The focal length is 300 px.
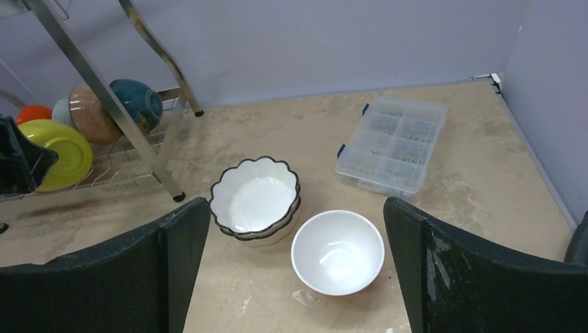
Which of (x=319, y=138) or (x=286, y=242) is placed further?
(x=319, y=138)

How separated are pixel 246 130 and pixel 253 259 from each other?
0.313 meters

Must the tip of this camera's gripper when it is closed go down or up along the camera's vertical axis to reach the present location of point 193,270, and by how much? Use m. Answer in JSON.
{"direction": "down", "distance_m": 0.027}

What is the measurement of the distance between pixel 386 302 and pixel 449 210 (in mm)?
170

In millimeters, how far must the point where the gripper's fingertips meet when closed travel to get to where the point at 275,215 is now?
324

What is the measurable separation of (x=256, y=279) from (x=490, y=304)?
0.400 metres

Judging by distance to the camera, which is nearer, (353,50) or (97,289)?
(97,289)

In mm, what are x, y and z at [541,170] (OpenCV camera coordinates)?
(380, -2, 467)

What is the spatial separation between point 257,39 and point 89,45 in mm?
406

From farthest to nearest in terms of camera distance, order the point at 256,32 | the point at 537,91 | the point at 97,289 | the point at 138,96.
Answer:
1. the point at 256,32
2. the point at 138,96
3. the point at 537,91
4. the point at 97,289

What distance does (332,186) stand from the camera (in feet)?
1.701

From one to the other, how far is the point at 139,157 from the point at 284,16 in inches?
17.32

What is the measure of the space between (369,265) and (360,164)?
0.557 ft

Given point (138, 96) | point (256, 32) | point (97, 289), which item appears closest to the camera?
point (97, 289)

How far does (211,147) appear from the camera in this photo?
2.130 ft

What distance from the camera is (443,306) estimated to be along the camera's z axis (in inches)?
3.53

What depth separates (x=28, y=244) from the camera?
0.560 meters

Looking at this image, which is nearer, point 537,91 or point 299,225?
point 299,225

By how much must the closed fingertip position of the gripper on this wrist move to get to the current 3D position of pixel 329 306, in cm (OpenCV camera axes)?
(4.1, 16.0, 24.0)

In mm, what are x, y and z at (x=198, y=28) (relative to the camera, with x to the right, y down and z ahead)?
(-217, -309, 643)

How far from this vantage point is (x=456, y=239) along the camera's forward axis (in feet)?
0.294

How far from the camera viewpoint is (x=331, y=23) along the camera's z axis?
2.002 feet

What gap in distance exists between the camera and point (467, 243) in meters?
0.086

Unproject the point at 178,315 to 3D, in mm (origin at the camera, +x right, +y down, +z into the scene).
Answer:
(-45, 54, 112)

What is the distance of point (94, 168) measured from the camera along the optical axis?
678 mm

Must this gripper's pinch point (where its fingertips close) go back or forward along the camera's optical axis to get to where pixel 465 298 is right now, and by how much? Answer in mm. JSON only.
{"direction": "back", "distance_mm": 72}

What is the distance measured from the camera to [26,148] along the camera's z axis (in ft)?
1.203
